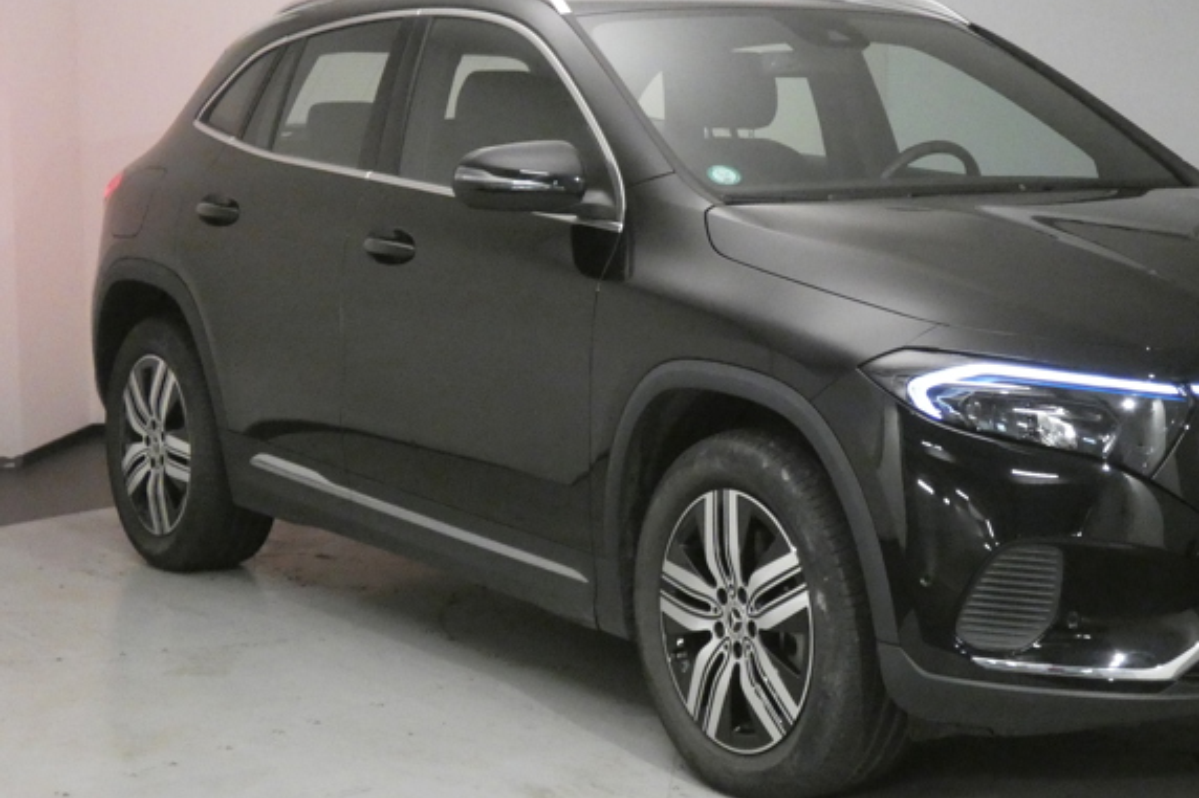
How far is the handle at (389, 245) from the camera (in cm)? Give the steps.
Edge pixels: (362, 247), (416, 247)
Actual size ≈ 12.1 cm
Apparent size = 416 − 362 = 54 px
Focal length ≈ 2320 px
Depth = focal length × actual size ÷ apparent size = 2320 × 12.1 ÷ 54 = 519.9 cm
